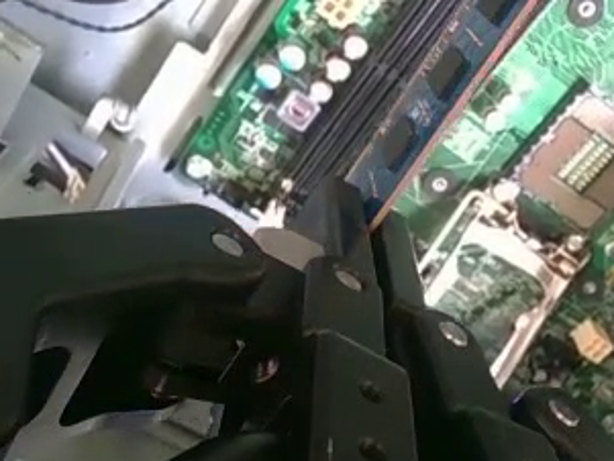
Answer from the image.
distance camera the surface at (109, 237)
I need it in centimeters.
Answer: About 10 centimeters.
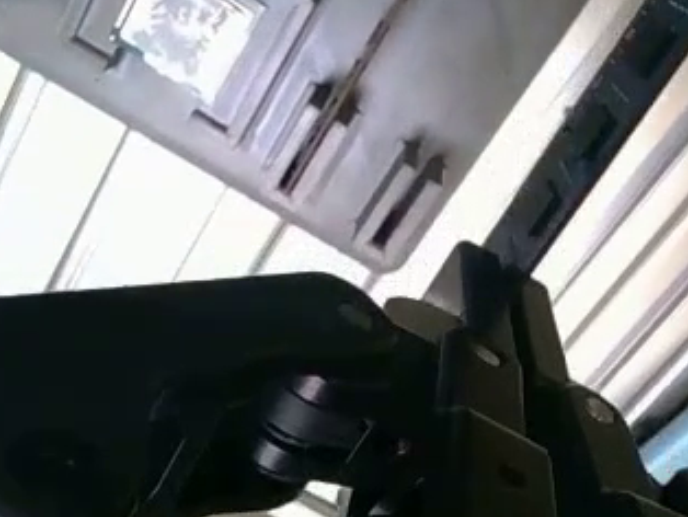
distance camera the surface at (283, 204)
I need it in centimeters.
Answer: About 32 centimeters.
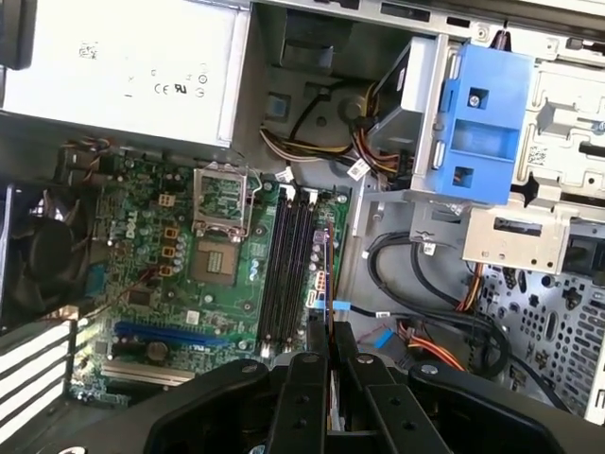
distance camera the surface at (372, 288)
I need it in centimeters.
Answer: About 38 centimeters.
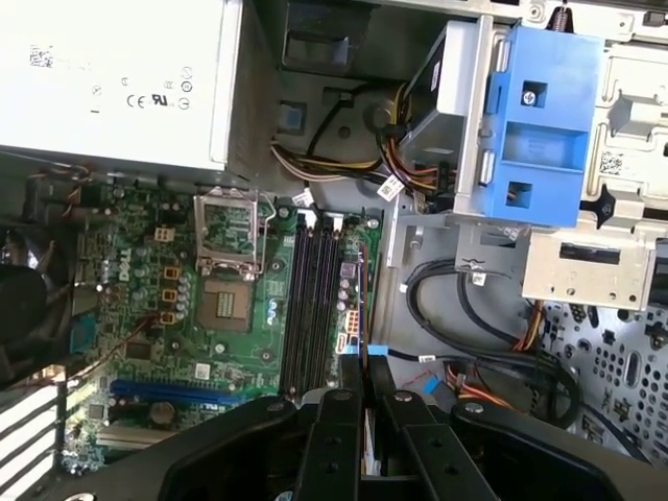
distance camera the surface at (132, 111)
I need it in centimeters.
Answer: About 18 centimeters.
